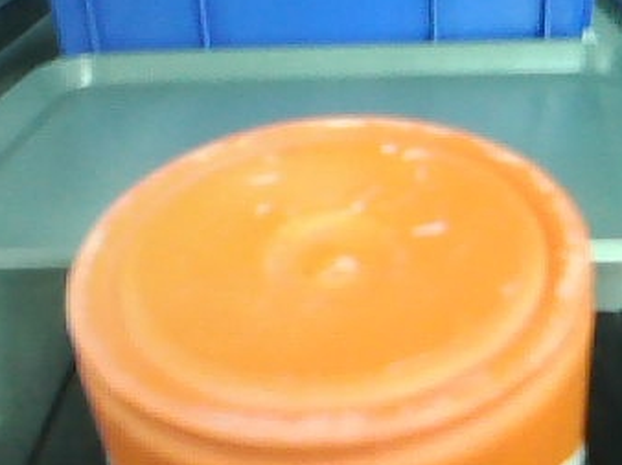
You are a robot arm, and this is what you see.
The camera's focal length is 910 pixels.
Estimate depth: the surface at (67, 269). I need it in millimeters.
Estimated at 321 millimetres.
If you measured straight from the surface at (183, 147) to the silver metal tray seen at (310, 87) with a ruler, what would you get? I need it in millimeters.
Estimated: 100 millimetres.
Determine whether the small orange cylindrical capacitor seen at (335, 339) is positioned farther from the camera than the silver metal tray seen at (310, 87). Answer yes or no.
No.
